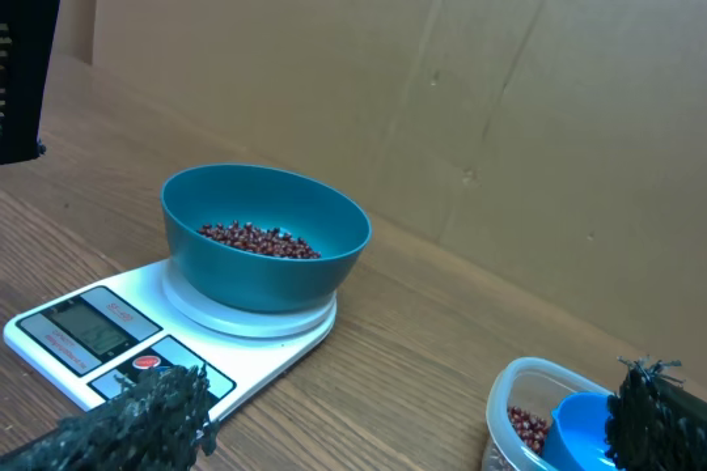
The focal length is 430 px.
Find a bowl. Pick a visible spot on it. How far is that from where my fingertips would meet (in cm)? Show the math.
Where the fingertips would meet: pixel (414, 389), depth: about 9.5 cm
Bowl: pixel (223, 194), depth: about 40.0 cm
Forward = object depth - fingertip depth = 40.0 - 9.5 = 30.5 cm
Right of the fingertips: about -18.1 cm
Down from the fingertips: about -7.2 cm
Distance = sqrt(forward^2 + right^2 + down^2) = sqrt(30.5^2 + (-18.1)^2 + (-7.2)^2) = 36.2 cm
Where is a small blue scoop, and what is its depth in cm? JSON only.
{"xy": [578, 411], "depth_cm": 30.6}
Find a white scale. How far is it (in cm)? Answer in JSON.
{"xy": [132, 325], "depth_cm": 30.0}
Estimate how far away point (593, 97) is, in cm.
54.1
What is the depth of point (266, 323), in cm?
32.2
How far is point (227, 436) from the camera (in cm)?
27.4
